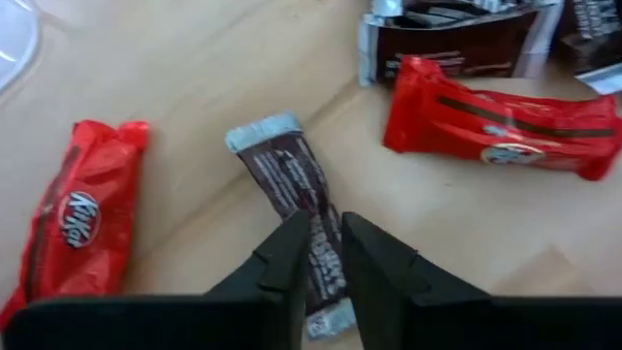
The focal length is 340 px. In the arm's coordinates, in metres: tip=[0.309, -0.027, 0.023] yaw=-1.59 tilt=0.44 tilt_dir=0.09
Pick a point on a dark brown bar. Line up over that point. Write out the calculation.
Dark brown bar: pixel (291, 180)
Spot straight below the gripper: (323, 220)
Gap right in the picture ≈ -0.012 m
Gap up in the picture ≈ 0.017 m
Picture right, in the arm's axes = (cos(yaw), sin(yaw)) = (cos(-1.59), sin(-1.59)) = (-0.019, -1.000)
Picture up, in the arm's axes = (-sin(yaw), cos(yaw)) = (1.000, -0.019)
Move = gap right × picture right + gap up × picture up = -0.012 × (-0.019, -1.000) + 0.017 × (1.000, -0.019) = (0.017, 0.012) m
Target = tip + move = (0.309, -0.027) + (0.017, 0.012) = (0.326, -0.015) m
Distance to move = √(0.017² + 0.012²) = 0.021 m
Already lined up (within 0.02 m)? 0.021 ≥ 0.02, so no
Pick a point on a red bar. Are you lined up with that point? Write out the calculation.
Red bar: pixel (73, 226)
Spot straight below the gripper: (323, 220)
Gap right in the picture ≈ -0.097 m
Gap up in the picture ≈ -0.001 m
Picture right, in the arm's axes = (cos(yaw), sin(yaw)) = (cos(-1.59), sin(-1.59)) = (-0.019, -1.000)
Picture up, in the arm's axes = (-sin(yaw), cos(yaw)) = (1.000, -0.019)
Move = gap right × picture right + gap up × picture up = -0.097 × (-0.019, -1.000) + (-0.001) × (1.000, -0.019) = (0.001, 0.097) m
Target = tip + move = (0.309, -0.027) + (0.001, 0.097) = (0.310, 0.070) m
Distance to move = √(0.001² + 0.097²) = 0.097 m
Lined up (within 0.02 m)? 0.097 ≥ 0.02, so no
